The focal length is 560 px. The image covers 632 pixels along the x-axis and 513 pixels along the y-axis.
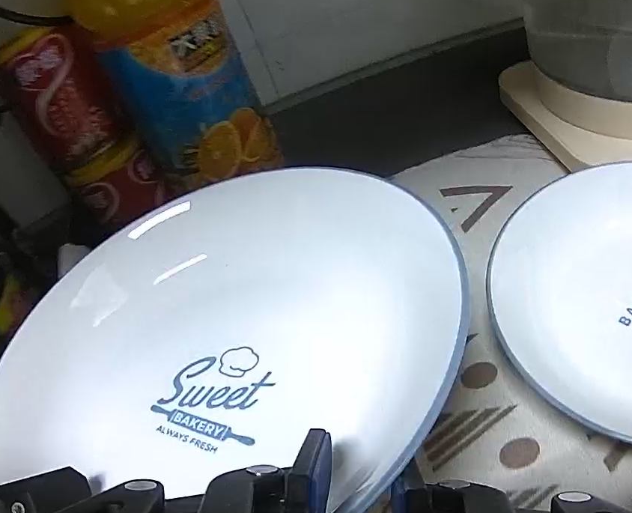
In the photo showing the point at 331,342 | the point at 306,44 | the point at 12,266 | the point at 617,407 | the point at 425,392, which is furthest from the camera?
the point at 306,44

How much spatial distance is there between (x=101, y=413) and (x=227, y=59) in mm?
220

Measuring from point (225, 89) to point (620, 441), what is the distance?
28.6cm

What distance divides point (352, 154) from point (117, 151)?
16.6cm

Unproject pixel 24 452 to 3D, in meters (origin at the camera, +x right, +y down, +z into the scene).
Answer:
(-0.108, 0.068, 0.175)

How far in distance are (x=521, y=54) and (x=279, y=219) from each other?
0.996ft

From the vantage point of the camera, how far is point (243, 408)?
0.600 feet

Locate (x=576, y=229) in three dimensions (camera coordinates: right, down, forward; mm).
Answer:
(138, -17, 274)

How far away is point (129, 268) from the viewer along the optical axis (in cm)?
23.0

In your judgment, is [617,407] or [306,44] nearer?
[617,407]

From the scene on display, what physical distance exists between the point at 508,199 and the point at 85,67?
28.1 cm

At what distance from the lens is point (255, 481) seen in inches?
3.83

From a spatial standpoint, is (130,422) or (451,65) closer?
(130,422)

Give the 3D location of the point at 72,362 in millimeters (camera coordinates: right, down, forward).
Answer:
(-99, 40, 207)

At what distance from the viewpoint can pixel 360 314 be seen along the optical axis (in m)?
0.188

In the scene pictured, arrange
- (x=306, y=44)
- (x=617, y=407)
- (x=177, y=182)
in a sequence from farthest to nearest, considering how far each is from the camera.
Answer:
(x=306, y=44), (x=177, y=182), (x=617, y=407)

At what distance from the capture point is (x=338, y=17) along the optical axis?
39.9 centimetres

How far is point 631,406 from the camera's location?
0.695ft

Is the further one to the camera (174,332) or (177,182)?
(177,182)

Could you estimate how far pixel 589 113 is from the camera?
0.309m

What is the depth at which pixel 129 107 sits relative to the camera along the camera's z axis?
324mm

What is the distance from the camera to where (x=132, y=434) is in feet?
0.615

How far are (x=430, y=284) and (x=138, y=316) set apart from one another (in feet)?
0.398
